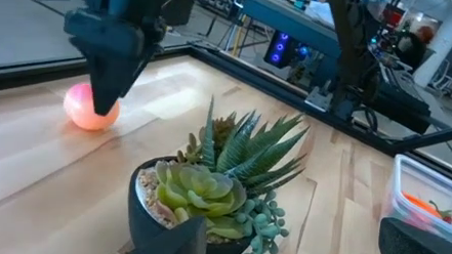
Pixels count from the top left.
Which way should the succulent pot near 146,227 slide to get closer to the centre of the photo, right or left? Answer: right
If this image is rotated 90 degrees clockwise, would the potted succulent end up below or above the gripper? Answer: above
